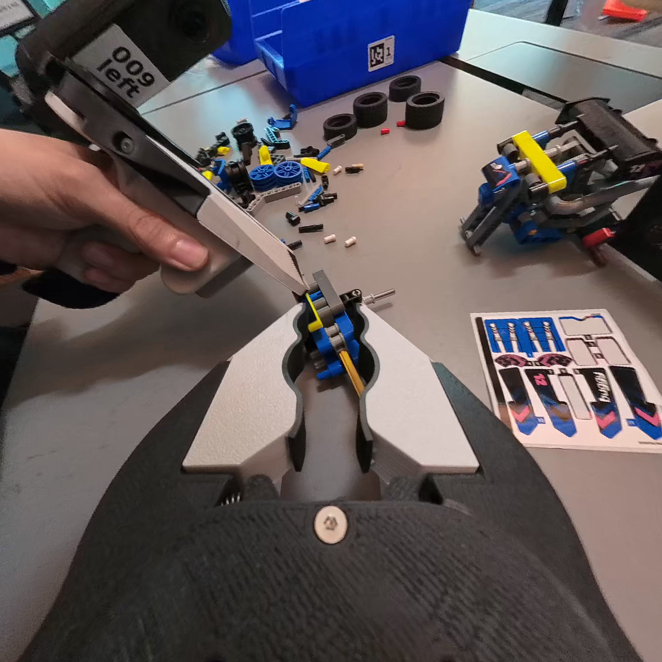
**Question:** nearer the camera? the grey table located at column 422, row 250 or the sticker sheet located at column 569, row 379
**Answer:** The sticker sheet

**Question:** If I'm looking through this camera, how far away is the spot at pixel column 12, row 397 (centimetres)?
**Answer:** About 21.9 cm

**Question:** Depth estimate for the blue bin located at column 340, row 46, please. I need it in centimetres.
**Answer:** About 37.6 cm

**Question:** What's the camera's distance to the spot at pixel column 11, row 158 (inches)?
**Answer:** About 4.8 in

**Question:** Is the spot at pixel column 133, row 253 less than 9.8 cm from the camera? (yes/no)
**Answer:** No

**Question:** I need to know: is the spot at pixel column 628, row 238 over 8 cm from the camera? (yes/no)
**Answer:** Yes

